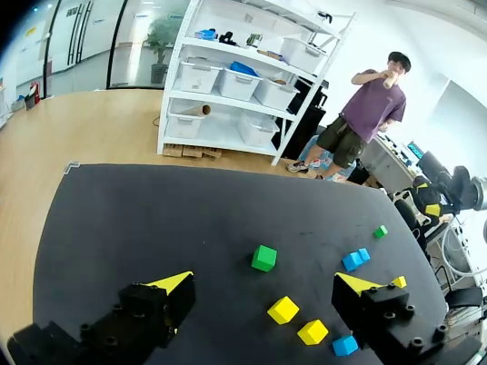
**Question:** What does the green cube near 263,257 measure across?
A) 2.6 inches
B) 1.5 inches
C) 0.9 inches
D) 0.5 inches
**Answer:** B

